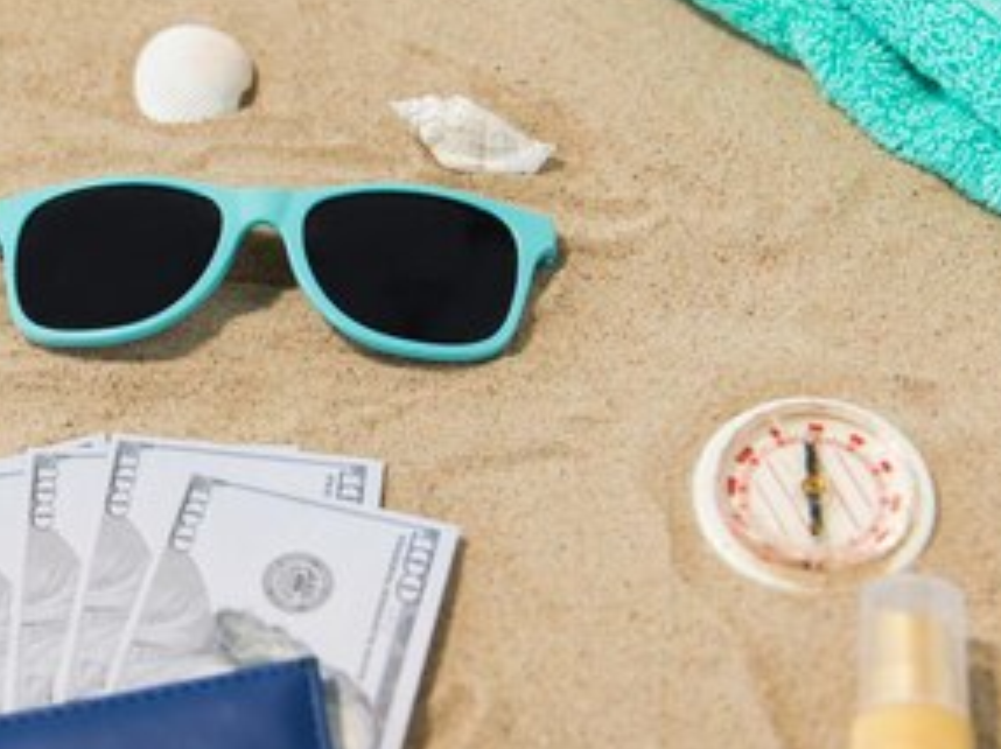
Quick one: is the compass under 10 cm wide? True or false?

true

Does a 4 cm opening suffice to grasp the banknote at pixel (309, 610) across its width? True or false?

false

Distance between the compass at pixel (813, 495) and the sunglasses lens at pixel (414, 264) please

approx 11.6 cm

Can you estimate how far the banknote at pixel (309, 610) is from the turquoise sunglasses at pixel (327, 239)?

Somewhere around 10.6 cm.

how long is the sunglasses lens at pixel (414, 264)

Roughly 5.6 cm.

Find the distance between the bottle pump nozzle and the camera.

Looks like 56.9 cm.

